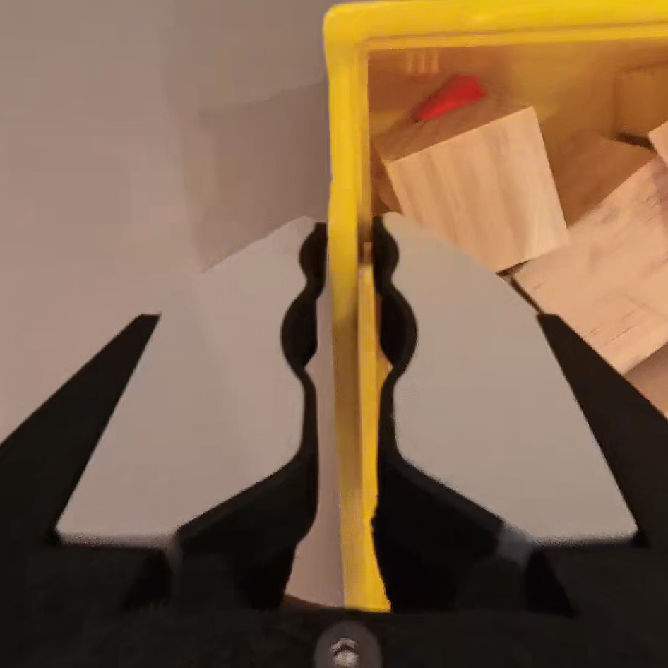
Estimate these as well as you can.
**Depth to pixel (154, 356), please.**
I'd say 8.9 centimeters.

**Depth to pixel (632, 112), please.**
I'd say 17.1 centimeters.

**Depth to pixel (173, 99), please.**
I'd say 18.4 centimeters.

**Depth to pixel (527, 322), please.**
I'd say 9.2 centimeters.

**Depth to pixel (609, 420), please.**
I'd say 7.7 centimeters.

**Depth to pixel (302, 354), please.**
I'd say 10.2 centimeters.

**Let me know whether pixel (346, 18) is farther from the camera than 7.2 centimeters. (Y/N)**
Y

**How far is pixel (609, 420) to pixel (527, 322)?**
Approximately 2.1 centimeters.

